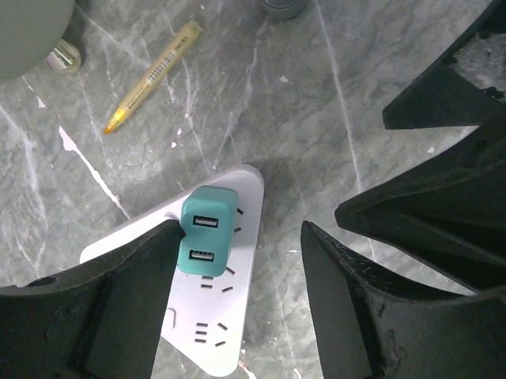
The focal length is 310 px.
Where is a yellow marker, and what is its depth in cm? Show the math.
Position in the image: (178, 46)
Edges: (105, 132), (197, 24)
Size in the image = √((197 − 105)² + (132 − 24)²) = 142 px
Actual size ≈ 10.4 cm
Distance from the camera = focal length × actual size ÷ size in the image = 310 × 10.4 ÷ 142 = 22.7 cm
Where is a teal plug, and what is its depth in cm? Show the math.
Position in the image: (209, 209)
Edges: (183, 227), (232, 234)
Size in the image = √((232 − 183)² + (234 − 227)²) = 49 px
Actual size ≈ 2.5 cm
Distance from the camera = focal length × actual size ÷ size in the image = 310 × 2.5 ÷ 49 = 15.8 cm
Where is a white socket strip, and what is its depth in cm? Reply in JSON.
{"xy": [206, 307], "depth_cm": 20.9}
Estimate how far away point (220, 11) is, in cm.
20.9
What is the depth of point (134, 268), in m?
0.094
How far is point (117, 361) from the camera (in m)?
0.084
